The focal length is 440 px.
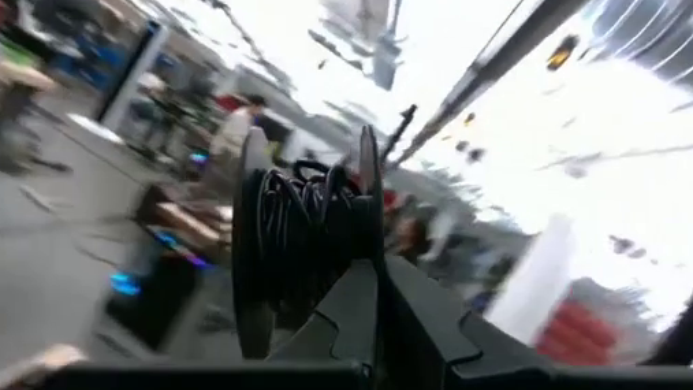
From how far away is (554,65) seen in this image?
11.793 ft

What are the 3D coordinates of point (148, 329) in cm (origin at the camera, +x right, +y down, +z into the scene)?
(-103.8, 70.2, 226.8)

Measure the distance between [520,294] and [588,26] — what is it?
11.660ft

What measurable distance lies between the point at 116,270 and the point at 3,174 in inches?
48.39

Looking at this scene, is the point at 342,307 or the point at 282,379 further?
the point at 342,307

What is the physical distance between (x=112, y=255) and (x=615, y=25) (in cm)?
334.1

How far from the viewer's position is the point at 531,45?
228.3 cm

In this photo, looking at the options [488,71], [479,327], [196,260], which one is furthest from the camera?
[488,71]

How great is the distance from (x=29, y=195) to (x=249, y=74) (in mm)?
2883

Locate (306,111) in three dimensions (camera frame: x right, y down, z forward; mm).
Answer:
(-480, -1000, 5329)

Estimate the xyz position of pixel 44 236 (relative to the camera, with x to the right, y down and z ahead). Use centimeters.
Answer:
(-189.6, 25.8, 269.3)

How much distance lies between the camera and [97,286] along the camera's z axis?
2521mm

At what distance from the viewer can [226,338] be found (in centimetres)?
273.4

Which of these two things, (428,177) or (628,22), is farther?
(428,177)

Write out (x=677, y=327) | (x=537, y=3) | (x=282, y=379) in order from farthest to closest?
(x=537, y=3)
(x=677, y=327)
(x=282, y=379)

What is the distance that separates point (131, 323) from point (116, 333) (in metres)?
0.086

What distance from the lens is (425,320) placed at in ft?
0.231

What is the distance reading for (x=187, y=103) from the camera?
5328 mm

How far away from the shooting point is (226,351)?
2.619 meters

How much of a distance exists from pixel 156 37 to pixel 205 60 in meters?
2.079

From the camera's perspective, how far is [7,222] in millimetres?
2590

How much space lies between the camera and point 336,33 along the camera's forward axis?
5.263m
